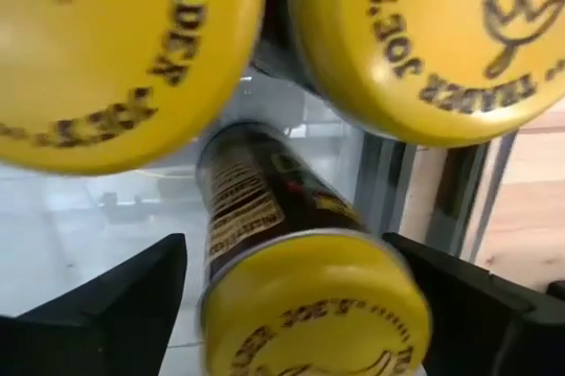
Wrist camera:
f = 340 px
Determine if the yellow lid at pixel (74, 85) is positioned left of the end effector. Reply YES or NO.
YES
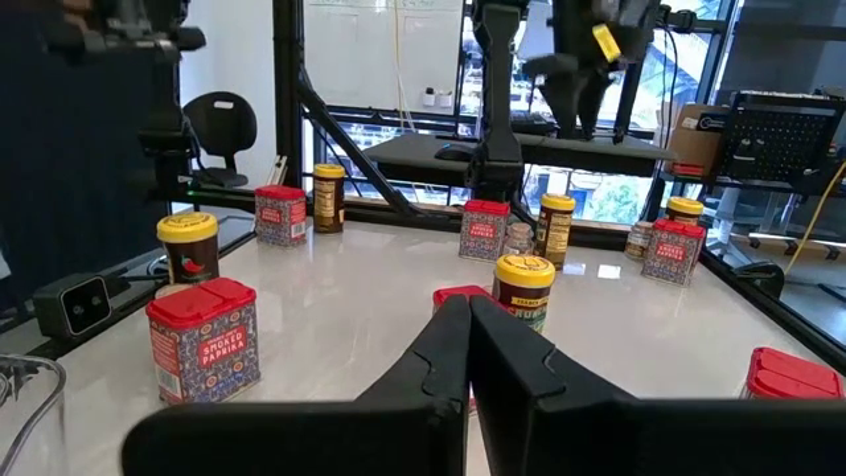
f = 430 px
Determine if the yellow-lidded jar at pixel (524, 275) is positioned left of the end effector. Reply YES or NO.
NO
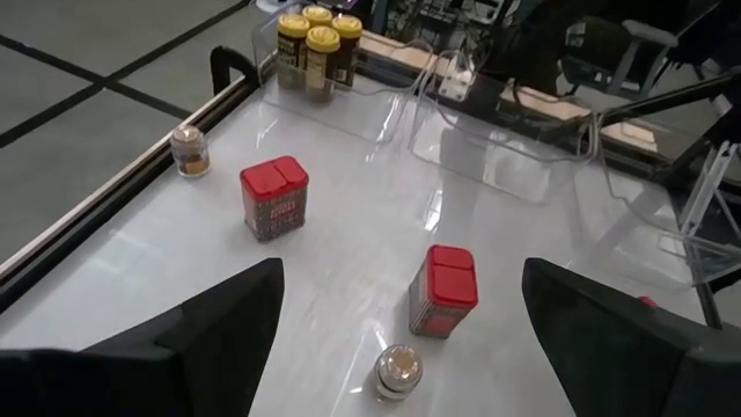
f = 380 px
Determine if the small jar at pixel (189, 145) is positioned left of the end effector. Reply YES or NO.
YES
